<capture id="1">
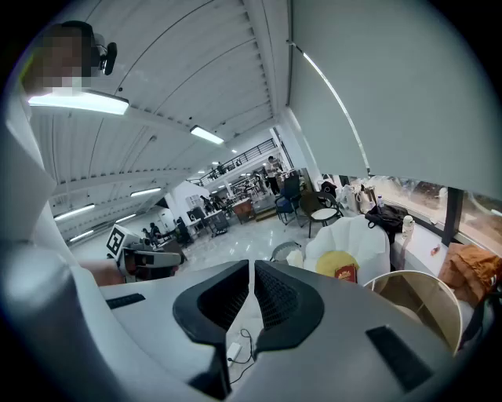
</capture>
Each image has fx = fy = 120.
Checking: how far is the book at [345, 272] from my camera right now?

2.3 feet.

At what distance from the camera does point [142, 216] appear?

12.8 feet.

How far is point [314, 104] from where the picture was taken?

4.3 feet.

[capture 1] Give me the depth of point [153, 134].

5.5 feet.

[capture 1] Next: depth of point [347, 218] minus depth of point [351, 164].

-0.5 feet.

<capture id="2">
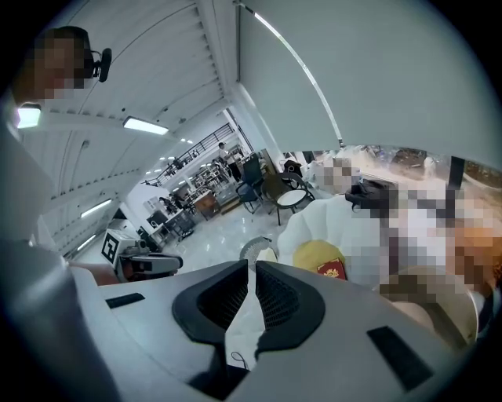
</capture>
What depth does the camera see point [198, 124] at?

9.3 feet.

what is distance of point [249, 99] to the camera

6.6 feet.

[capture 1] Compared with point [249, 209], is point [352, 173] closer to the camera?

Yes.

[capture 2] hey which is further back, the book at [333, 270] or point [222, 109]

Point [222, 109].

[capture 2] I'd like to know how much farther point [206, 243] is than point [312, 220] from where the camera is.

5.1 feet.

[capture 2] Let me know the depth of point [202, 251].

7.5 feet.

